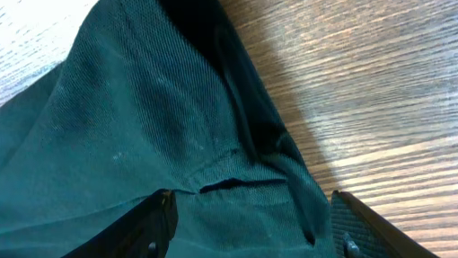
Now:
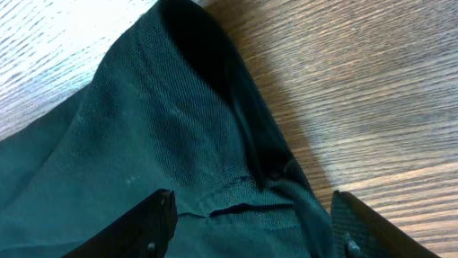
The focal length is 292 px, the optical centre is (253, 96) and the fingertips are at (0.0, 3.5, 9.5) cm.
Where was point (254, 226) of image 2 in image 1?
[245, 202]
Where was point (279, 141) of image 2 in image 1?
[272, 115]
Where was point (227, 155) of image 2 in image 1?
[217, 128]
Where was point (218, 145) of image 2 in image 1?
[208, 116]
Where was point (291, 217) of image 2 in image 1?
[283, 193]
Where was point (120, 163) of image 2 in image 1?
[106, 136]
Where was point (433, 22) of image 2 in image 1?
out of view
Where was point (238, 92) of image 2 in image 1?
[229, 61]
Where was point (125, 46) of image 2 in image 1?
[106, 6]
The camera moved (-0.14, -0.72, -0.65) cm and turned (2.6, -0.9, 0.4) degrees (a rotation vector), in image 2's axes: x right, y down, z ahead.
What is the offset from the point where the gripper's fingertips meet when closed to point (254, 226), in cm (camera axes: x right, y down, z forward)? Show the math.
Same point in image 1: (245, 202)
Lens distortion: small
Corrected for the turn = (245, 202) rotated by (-2.6, 0.9, -0.4) degrees = (250, 217)
Shift in y = 217 − 226 = -9 px, too small to triangulate
Estimated depth ≈ 15.3 cm
Right of the camera = (x − centre x) × depth / focal length = (254 − 253) × 15.3 / 292 = 0.1 cm
Down from the camera = (y − centre y) × depth / focal length = (226 − 96) × 15.3 / 292 = 6.8 cm
Offset = (right, down, depth) − fingertips = (0.1, 6.8, 15.3) − (0.0, 3.5, 9.5) = (0.1, 3.3, 5.8) cm
Would closing now pinch that exact spot? no
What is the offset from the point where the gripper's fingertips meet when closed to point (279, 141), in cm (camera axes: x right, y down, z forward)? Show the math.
Same point in image 1: (272, 115)
Lens distortion: small
Corrected for the turn = (272, 115) rotated by (-2.6, 0.9, -0.4) degrees = (277, 128)
Shift in y = 128 − 141 = -13 px
Pixels from centre = 128 − 96 = 32 px
Depth = (focal length × move down − pixels from centre × move ahead) / shift = (292 × (-0.72) − 32 × (-0.65)) / (-13) = (-210.24 − (-20.8)) / (-13) = -189.44 / (-13) = 14.6 cm
Right of the camera = (x − centre x) × depth / focal length = (279 − 253) × 14.6 / 292 = 1.3 cm
Down from the camera = (y − centre y) × depth / focal length = (141 − 96) × 14.6 / 292 = 2.2 cm
Offset = (right, down, depth) − fingertips = (1.3, 2.2, 14.6) − (0.0, 3.5, 9.5) = (1.3, -1.3, 5.1) cm
Would closing now pinch that exact spot? no
